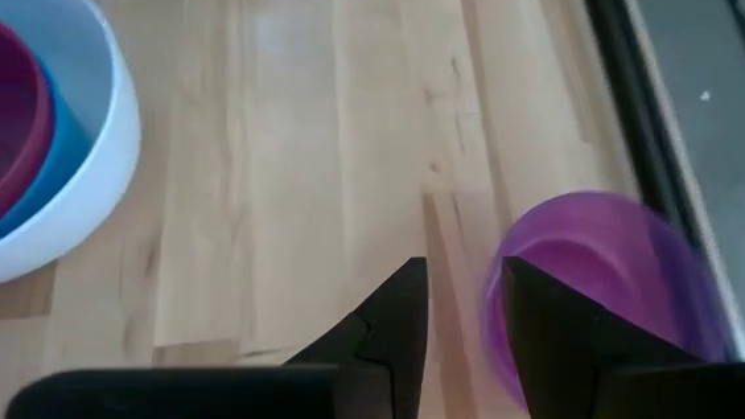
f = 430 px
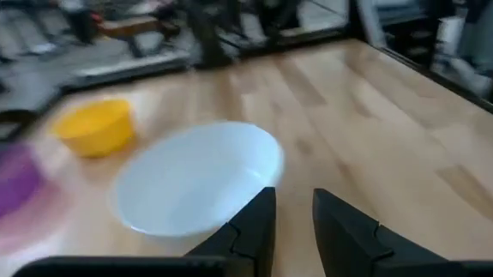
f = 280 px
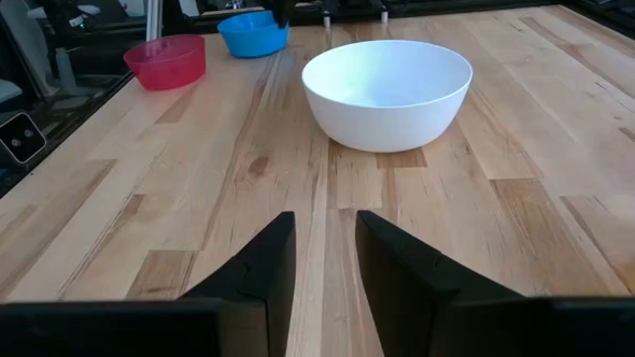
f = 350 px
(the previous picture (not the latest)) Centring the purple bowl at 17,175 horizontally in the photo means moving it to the right.
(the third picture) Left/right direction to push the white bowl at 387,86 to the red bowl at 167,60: left.
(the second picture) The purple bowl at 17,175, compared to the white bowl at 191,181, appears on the left side in the image.
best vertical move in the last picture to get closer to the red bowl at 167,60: up
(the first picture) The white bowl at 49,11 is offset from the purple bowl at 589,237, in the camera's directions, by 10.5 inches left, 4.2 inches up and 2.4 inches back.
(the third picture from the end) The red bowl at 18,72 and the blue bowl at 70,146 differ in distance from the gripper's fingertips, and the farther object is the red bowl.
